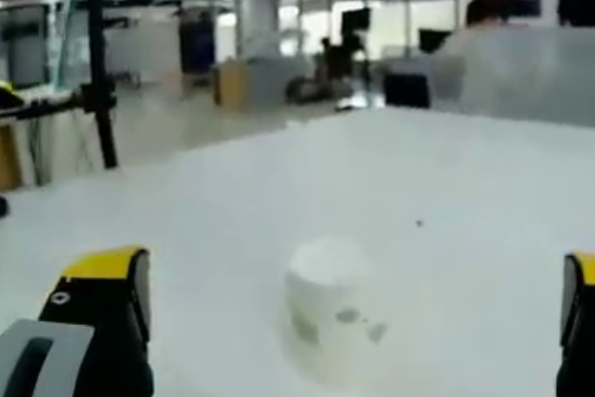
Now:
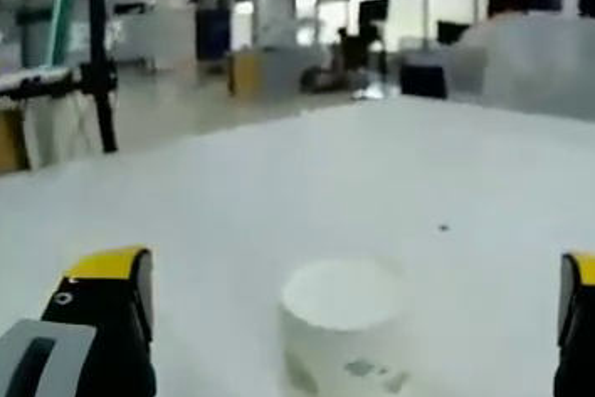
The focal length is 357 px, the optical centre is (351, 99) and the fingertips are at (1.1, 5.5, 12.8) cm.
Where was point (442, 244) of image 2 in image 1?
[425, 241]
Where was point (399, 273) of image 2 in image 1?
[386, 268]
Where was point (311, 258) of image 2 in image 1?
[302, 256]
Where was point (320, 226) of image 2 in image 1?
[313, 227]
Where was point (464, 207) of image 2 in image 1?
[445, 209]
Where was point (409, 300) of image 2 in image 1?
[397, 287]
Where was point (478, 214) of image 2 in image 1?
[457, 214]
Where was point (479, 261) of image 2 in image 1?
[459, 255]
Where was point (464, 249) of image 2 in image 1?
[445, 245]
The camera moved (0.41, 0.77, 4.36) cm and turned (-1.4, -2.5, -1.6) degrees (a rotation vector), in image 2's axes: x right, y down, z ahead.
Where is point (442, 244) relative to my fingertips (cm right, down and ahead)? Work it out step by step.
Match in image 1: (425, 241)
Lens distortion: too large to triangulate
Depth ≈ 29.1 cm
Right of the camera ≈ 8.1 cm
Down from the camera ≈ 12.9 cm
From the fingertips = (right, down, depth) - fingertips = (8.1, 12.9, 29.1) - (1.1, 5.5, 12.8) = (7.0, 7.4, 16.3) cm
Between the fingers? no
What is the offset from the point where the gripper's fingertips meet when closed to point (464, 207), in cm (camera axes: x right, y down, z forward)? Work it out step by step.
Match in image 1: (445, 209)
Lens distortion: small
Corrected for the turn = (445, 209) rotated by (1.4, 2.5, 1.6) degrees = (458, 204)
Parallax in x = 458 - 464 = -6 px, too small to triangulate
Depth ≈ 36.1 cm
Right of the camera ≈ 12.3 cm
Down from the camera ≈ 11.8 cm
From the fingertips = (right, down, depth) - fingertips = (12.3, 11.8, 36.1) - (1.1, 5.5, 12.8) = (11.2, 6.3, 23.3) cm
Between the fingers? no
